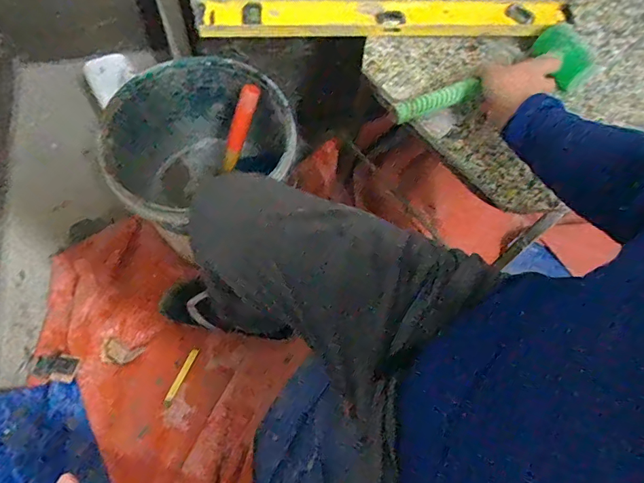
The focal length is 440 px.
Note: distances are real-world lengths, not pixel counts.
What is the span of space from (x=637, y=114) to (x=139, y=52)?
1.116 meters

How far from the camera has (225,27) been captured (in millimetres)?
679

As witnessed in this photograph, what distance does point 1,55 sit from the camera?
3.429 ft

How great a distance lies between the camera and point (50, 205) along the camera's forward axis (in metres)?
1.010

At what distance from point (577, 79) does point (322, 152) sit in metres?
0.479

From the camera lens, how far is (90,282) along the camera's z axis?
84.5 cm

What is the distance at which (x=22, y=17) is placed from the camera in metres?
1.052

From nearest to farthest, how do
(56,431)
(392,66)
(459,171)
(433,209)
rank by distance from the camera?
(459,171) → (392,66) → (56,431) → (433,209)

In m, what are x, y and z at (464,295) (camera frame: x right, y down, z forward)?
(0.198, 0.075, 0.606)

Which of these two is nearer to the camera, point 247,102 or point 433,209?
point 247,102

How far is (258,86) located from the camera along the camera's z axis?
0.773 meters

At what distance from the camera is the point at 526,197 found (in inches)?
23.60

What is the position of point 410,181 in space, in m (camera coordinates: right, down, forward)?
(0.191, -0.130, 0.943)

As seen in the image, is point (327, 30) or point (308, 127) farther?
point (308, 127)

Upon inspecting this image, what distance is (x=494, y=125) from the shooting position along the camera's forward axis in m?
0.642

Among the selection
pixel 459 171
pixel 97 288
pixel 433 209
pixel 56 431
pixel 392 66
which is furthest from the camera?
pixel 433 209

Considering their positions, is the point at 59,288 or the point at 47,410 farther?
the point at 59,288

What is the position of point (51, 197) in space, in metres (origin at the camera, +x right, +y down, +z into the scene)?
(-0.625, -0.101, 1.008)

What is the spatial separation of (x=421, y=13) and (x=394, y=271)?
1.412 feet

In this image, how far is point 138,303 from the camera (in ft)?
2.784

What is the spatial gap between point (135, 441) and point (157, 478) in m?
0.074

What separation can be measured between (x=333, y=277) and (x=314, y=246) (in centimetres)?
6.7

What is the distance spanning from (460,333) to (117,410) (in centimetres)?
62.0
